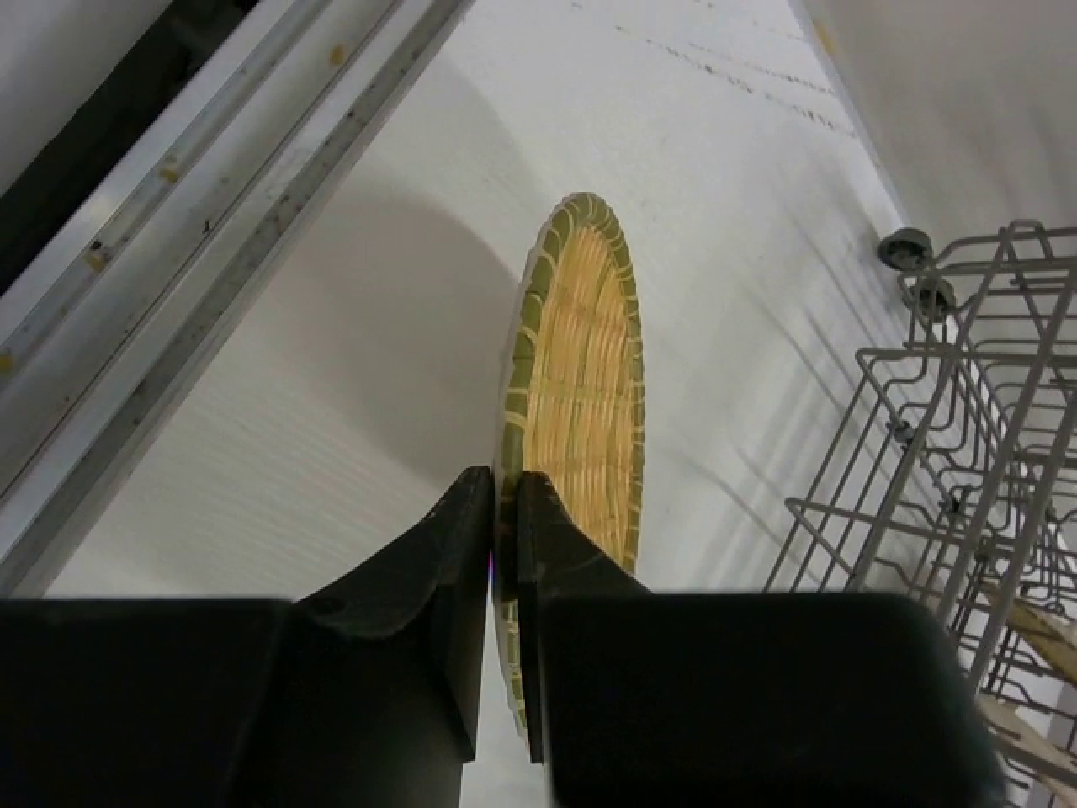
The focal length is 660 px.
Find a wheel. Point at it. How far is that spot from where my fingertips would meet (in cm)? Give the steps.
Where the fingertips would meet: pixel (515, 485), depth: about 14.9 cm
Wheel: pixel (906, 248), depth: about 45.9 cm
Ahead = object depth - fingertip depth = 45.9 - 14.9 = 31.0 cm
Right of the fingertips: about 26.3 cm
Down from the fingertips: about -13.2 cm
Straight-line distance = sqrt(ahead^2 + right^2 + down^2) = sqrt(31.0^2 + 26.3^2 + (-13.2)^2) = 42.7 cm
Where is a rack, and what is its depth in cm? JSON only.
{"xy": [939, 500], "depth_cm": 52.4}
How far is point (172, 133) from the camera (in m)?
0.257
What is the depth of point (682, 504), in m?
0.385
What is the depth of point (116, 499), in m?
0.220
